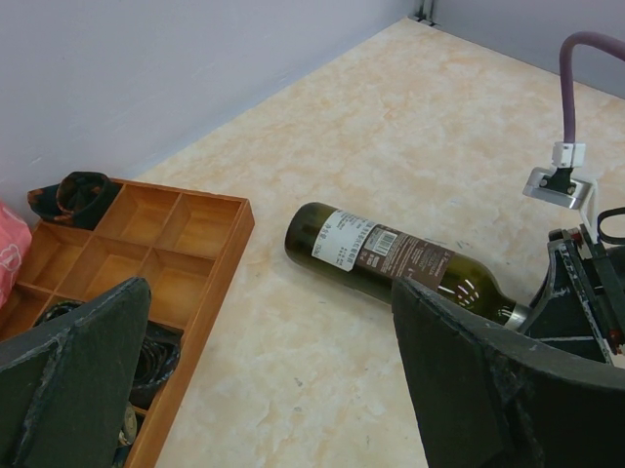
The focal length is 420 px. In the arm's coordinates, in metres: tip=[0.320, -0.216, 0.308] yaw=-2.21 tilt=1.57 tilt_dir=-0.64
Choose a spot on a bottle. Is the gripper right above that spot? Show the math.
Bottle: pixel (352, 249)
Going straight down, the gripper lands at: (326, 464)
Error right in the image ≈ 0.046 m
Error up in the image ≈ 0.176 m
Image right, in the arm's axes = (cos(yaw), sin(yaw)) = (cos(-2.21), sin(-2.21)) = (-0.597, -0.803)
Image up, in the arm's axes = (-sin(yaw), cos(yaw)) = (0.803, -0.597)
Move = error right × image right + error up × image up = 0.046 × (-0.597, -0.803) + 0.176 × (0.803, -0.597) = (0.114, -0.142) m
Goal = tip + move = (0.320, -0.216) + (0.114, -0.142) = (0.434, -0.358) m
Distance to move = √(0.114² + (-0.142)²) = 0.182 m
Lined up (within 0.02 m)? 0.182 ≥ 0.02, so no
